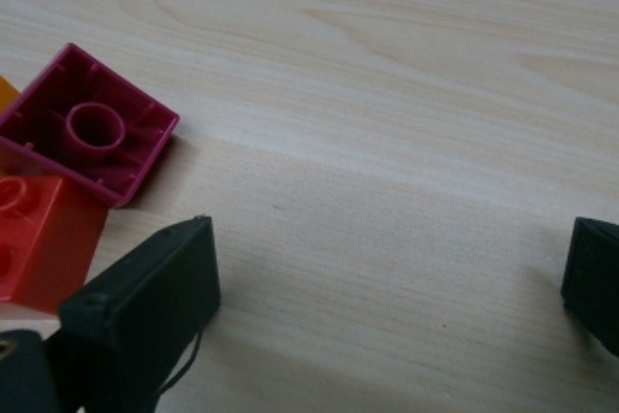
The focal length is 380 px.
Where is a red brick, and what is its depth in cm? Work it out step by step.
Location: (26, 233)
Opposite edges: (47, 312), (51, 176)
Size in the image = √((51 - 47)² + (312 - 176)²) = 136 px
Real size ≈ 3.3 cm
Depth = focal length × real size / size in the image = 380 × 3.3 / 136 = 9.2 cm
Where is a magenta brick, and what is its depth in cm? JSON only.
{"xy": [88, 129], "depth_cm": 10.4}
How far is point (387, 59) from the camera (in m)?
0.140
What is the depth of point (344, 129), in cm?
12.5
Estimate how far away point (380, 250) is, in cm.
10.5
